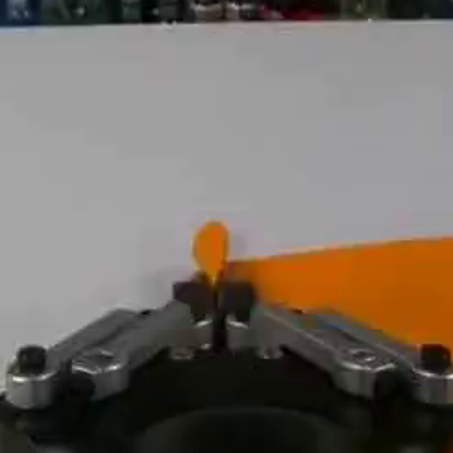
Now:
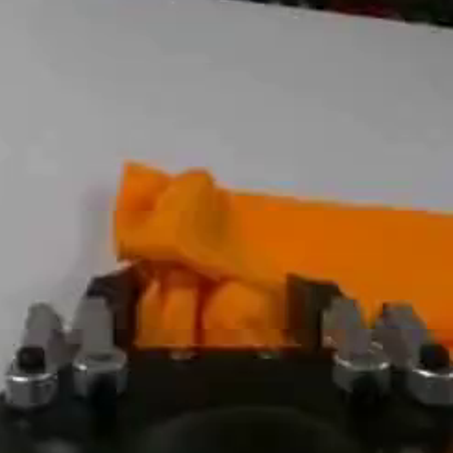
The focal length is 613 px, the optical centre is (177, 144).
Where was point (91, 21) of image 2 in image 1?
out of view
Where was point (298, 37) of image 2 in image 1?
[318, 121]
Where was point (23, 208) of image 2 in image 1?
out of view
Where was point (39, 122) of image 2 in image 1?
out of view
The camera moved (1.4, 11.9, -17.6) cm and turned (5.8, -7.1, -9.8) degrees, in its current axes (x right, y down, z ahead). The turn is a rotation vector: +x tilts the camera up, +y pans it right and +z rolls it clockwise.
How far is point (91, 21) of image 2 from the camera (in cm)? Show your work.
Match in image 1: out of view, so can't triangulate
Depth by eye ≈ 46.9 cm
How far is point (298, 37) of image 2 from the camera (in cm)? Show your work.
Match in image 1: (318, 121)
Lens distortion: small
Without the rotation = (318, 121) rotated by (-5.8, 7.1, 9.8) degrees = (398, 215)
Parallax in y = 215 - 37 = 178 px
Pixels from centre = 215 - 144 = 71 px
Depth = (focal length · move down - pixels from centre · move ahead) / parallax = (613 · 11.9 - 71 · (-17.6)) / 178 = (7294.7 - (-1249.6)) / 178 = 8544.3 / 178 = 48.0 cm
